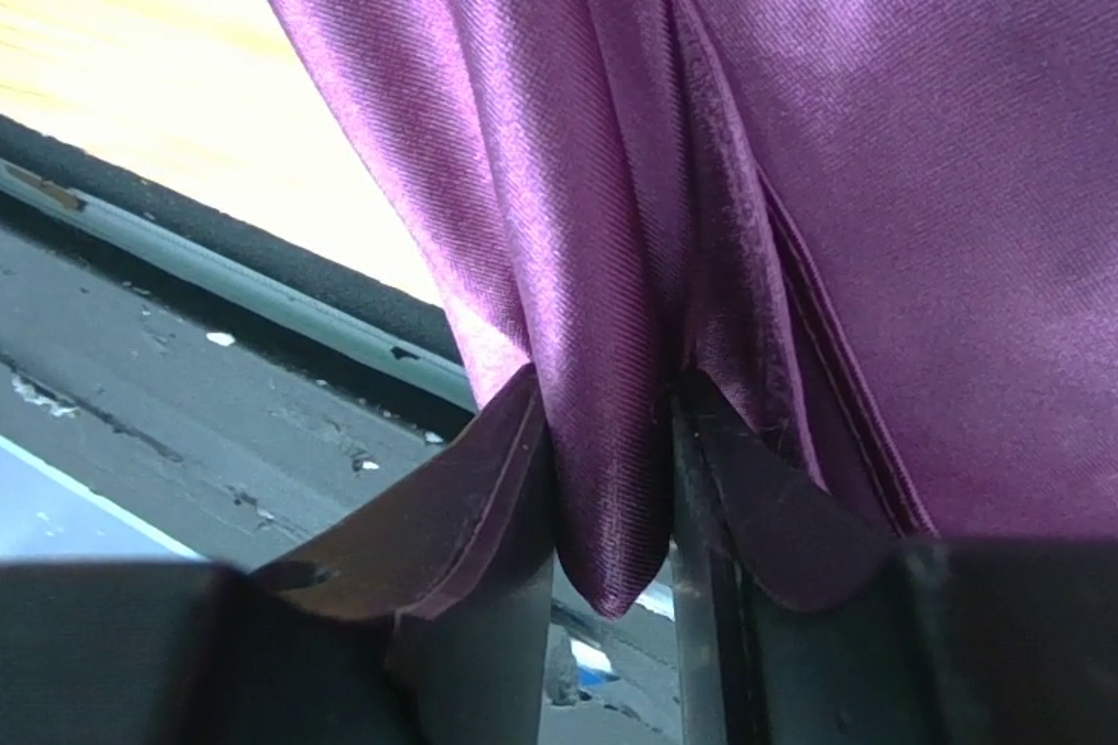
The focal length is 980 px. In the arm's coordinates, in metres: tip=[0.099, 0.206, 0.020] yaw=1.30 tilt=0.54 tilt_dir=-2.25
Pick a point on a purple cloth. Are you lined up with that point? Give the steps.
Purple cloth: at (974, 78)
Going straight down, the gripper lands at: (627, 360)
Offset right in the image: about 0.041 m
Offset up in the image: about 0.059 m
Image right, in the arm's axes = (cos(yaw), sin(yaw)) = (cos(1.30), sin(1.30)) = (0.267, 0.964)
Image up, in the arm's axes = (-sin(yaw), cos(yaw)) = (-0.964, 0.267)
Move = offset right * image right + offset up * image up = 0.041 * (0.267, 0.964) + 0.059 * (-0.964, 0.267) = (-0.046, 0.055) m
Target = tip + move = (0.099, 0.206) + (-0.046, 0.055) = (0.053, 0.261) m
Distance to move = sqrt((-0.046)^2 + 0.055^2) = 0.072 m
Lined up (within 0.02 m)? 0.072 >= 0.02, so no
